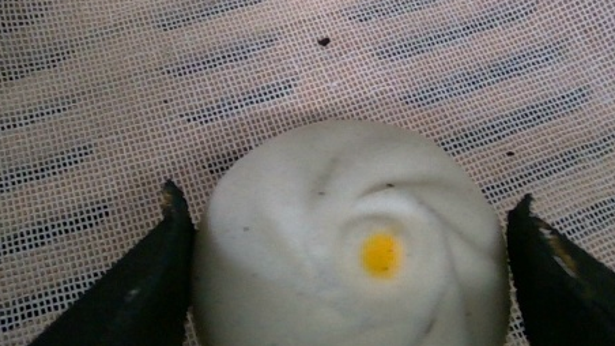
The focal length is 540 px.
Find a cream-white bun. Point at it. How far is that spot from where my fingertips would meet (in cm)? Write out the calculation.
Where the fingertips would meet: at (344, 225), depth ≈ 10.2 cm
Cream-white bun: at (346, 275), depth ≈ 7.6 cm
Forward = object depth − fingertip depth = 7.6 − 10.2 = -2.6 cm
Right of the fingertips ≈ -0.2 cm
Down from the fingertips ≈ 0.2 cm
Distance = √(forward² + right² + down²) = √((-2.6)² + (-0.2)² + 0.2²) = 2.6 cm
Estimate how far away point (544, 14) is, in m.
0.141
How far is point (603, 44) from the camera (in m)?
0.137
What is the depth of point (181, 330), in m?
0.089
